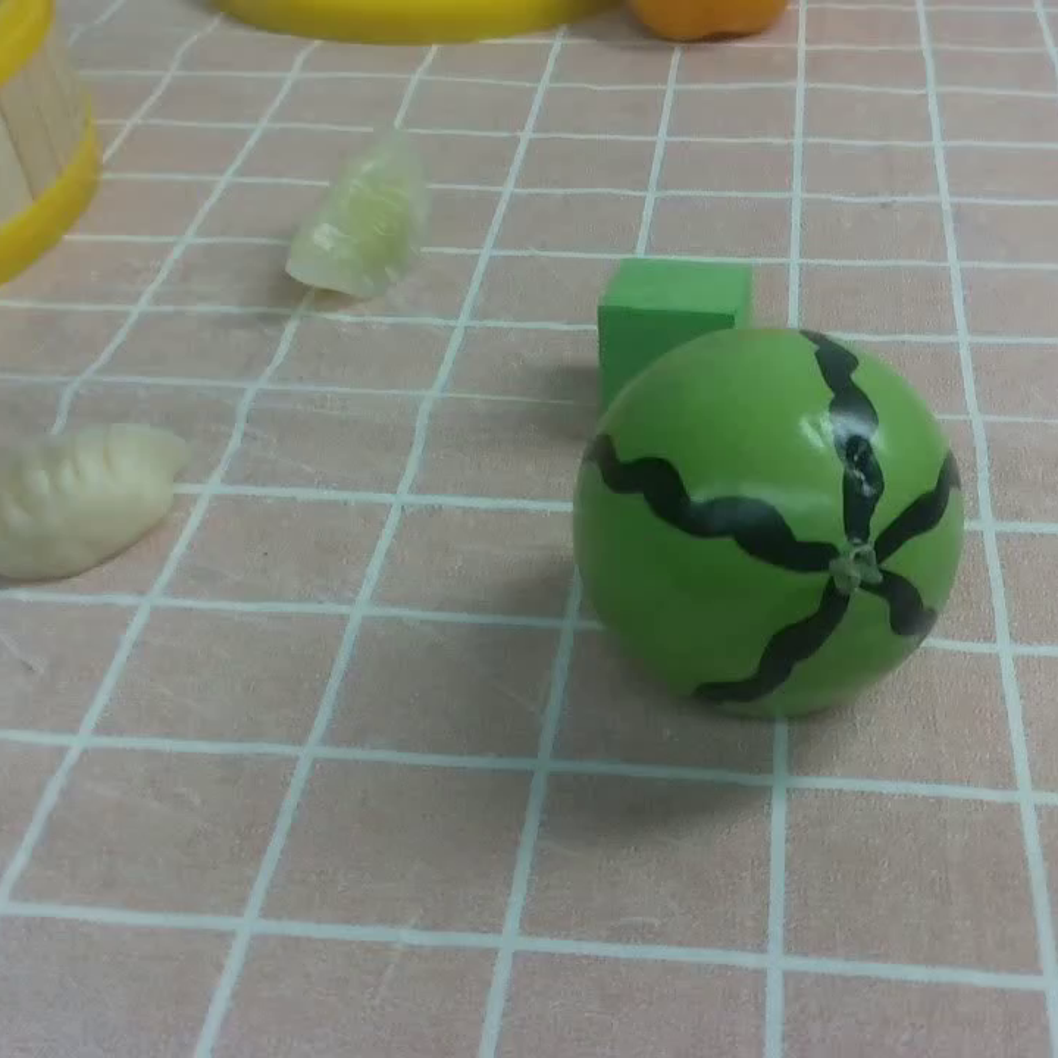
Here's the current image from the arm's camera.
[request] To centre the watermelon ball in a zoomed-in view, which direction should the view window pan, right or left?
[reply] Right.
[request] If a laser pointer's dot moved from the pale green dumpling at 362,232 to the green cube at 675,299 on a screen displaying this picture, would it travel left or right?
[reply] Right.
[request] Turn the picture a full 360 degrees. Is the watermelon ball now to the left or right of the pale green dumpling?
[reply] Right.
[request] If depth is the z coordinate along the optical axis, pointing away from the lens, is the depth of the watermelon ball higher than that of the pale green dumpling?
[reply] No.
